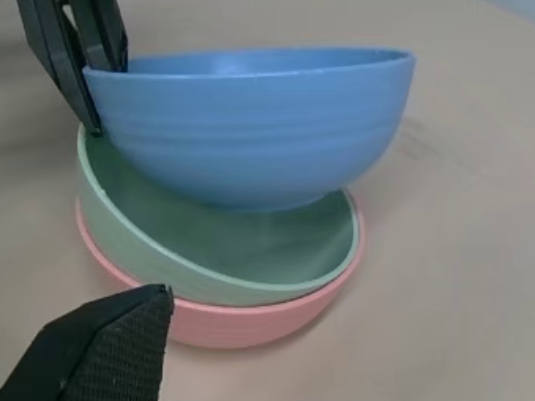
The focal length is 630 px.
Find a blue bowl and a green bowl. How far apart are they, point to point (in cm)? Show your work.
Blue bowl: pixel (248, 131), depth: about 22.4 cm
Green bowl: pixel (262, 262), depth: about 31.1 cm
Gap across the image: about 5.1 cm
Depth gap = 31.1 - 22.4 = 8.7 cm
Distance = sqrt(gap across the image^2 + depth gap^2) = sqrt(5.1^2 + 8.7^2) = 10.1 cm
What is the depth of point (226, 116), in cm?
22.1
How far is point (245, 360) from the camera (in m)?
0.284
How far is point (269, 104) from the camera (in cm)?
22.0
